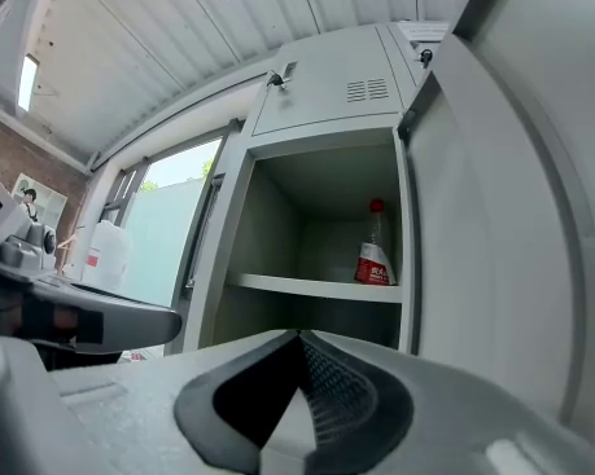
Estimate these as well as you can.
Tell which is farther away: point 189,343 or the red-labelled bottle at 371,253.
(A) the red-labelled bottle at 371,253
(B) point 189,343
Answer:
(A)
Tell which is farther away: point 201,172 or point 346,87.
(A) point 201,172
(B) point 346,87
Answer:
(A)
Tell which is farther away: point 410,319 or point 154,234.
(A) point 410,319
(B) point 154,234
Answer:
(B)
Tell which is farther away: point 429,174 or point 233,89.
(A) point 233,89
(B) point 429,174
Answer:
(A)
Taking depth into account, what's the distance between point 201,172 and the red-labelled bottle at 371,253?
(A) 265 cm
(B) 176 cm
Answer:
(B)
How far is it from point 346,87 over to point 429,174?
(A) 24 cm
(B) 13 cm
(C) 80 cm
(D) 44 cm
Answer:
(A)
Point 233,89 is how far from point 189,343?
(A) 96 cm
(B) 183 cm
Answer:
(B)
